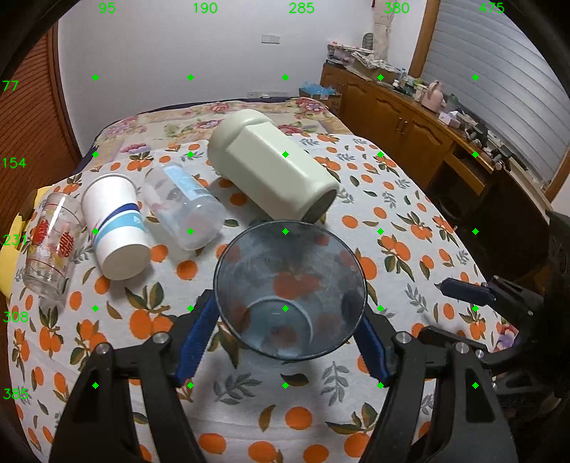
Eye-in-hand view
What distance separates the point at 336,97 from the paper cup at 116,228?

~79.6 inches

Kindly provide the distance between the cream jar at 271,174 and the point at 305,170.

~1.2 inches

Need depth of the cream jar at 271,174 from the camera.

~7.5 inches

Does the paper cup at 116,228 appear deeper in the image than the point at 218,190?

no

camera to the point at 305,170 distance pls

~7.4 inches

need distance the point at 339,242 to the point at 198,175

~9.2 inches

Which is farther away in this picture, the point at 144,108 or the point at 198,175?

the point at 144,108

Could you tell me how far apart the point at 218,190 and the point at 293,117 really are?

~40.5 inches

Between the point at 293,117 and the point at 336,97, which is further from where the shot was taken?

the point at 336,97

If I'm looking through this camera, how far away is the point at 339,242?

~4.1 inches

